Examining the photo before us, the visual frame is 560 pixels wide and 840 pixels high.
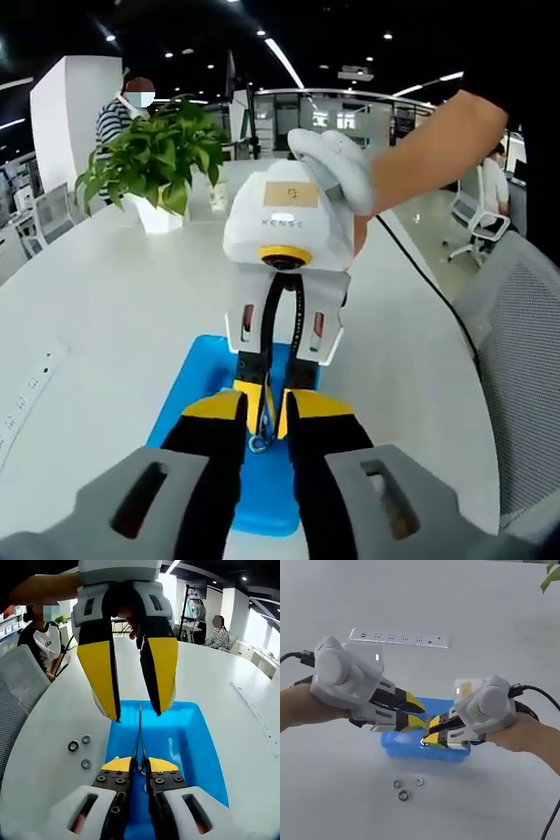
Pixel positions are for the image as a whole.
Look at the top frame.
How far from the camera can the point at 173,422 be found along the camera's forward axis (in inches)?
6.69

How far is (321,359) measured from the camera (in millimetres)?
159

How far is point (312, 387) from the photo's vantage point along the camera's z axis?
158 mm

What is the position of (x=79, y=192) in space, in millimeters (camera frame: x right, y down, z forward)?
(-453, -200, 394)

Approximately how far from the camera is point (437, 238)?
222.1cm

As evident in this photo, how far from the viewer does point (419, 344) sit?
27.6 centimetres

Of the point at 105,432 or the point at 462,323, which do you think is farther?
the point at 462,323

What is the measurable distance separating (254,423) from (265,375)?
40 millimetres

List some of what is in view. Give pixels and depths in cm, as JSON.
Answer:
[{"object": "container", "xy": [190, 375], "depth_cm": 20.9}]

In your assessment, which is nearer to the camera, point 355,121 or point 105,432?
point 105,432

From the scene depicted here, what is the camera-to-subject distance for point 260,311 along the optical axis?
0.557 feet

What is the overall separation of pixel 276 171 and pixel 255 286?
83mm

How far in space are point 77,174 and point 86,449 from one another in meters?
3.119

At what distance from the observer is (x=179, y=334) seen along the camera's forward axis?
303 millimetres

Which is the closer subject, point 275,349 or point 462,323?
point 275,349

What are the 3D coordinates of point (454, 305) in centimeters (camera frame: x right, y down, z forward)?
(28.9, 4.1, 33.1)

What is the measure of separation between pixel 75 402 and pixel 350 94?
21.054ft

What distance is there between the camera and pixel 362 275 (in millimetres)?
404
